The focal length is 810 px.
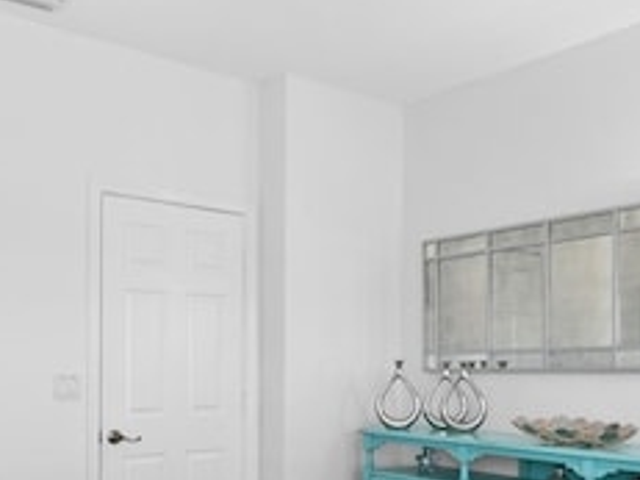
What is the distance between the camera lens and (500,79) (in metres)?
4.25

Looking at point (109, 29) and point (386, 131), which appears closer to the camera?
point (109, 29)

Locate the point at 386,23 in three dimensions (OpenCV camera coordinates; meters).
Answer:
(0.30, -0.91, 3.71)

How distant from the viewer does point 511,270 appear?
4019mm

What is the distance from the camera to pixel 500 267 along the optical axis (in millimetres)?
4079

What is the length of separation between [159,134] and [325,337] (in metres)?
1.30

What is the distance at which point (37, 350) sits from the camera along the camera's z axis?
11.7 ft

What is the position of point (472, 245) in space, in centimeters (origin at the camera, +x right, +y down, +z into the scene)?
(80, 4, 425)

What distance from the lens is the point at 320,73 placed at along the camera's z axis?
4345mm

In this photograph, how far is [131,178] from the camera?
399cm

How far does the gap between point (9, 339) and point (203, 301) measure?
0.98 meters

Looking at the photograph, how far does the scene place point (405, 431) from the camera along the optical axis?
399cm

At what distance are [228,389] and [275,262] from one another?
2.30 ft

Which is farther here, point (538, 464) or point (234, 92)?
point (234, 92)

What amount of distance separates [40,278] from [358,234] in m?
1.70

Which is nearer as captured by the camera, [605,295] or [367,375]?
[605,295]

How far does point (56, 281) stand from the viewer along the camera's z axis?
12.1 feet

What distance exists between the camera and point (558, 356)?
373cm

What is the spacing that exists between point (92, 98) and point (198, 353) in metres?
1.28

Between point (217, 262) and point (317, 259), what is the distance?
1.70ft

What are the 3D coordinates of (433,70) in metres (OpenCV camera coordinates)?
(0.58, -0.82, 4.26)
